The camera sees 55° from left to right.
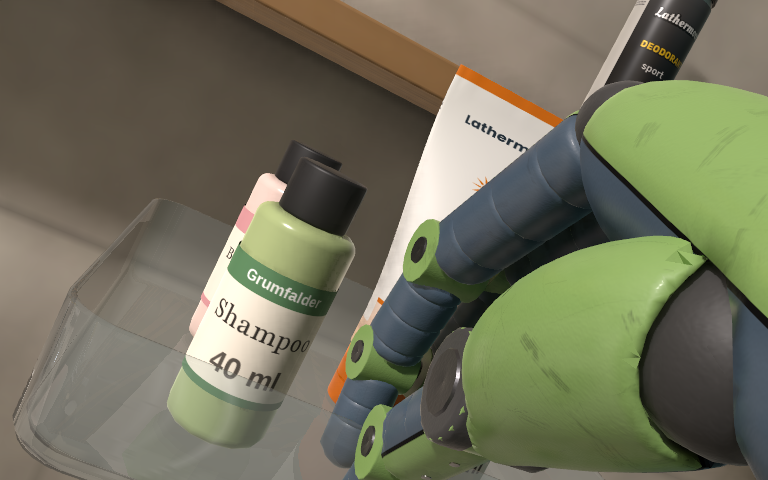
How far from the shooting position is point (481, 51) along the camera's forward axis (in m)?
0.570

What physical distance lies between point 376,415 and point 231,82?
0.419 m

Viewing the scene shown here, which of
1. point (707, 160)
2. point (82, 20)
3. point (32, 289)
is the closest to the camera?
point (707, 160)

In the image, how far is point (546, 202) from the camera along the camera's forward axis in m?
0.138

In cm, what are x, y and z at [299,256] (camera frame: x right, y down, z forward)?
(-2.3, 0.5, 20.4)

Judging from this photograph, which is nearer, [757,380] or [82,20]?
[757,380]

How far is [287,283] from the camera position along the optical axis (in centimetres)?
20.4

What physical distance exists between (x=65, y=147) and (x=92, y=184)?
32mm

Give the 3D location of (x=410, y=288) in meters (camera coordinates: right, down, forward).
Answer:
(0.006, 0.011, 0.171)

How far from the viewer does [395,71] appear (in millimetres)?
380

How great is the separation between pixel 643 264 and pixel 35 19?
1.711 feet

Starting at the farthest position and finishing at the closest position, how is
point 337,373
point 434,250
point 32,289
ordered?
point 32,289 > point 337,373 > point 434,250

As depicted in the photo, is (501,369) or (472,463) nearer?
(501,369)

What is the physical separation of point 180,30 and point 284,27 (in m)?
0.120

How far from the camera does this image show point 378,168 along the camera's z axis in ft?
1.892

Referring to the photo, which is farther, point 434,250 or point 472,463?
point 434,250

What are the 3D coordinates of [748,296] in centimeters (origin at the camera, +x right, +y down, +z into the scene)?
(3.5, 0.5, 7.1)

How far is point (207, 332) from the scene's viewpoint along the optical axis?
211 mm

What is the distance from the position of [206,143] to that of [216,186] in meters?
0.033

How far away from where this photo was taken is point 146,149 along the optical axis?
1.767 feet

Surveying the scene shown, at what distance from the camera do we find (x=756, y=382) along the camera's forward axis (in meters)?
0.067

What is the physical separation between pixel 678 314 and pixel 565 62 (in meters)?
0.541

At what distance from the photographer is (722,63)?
61.3cm
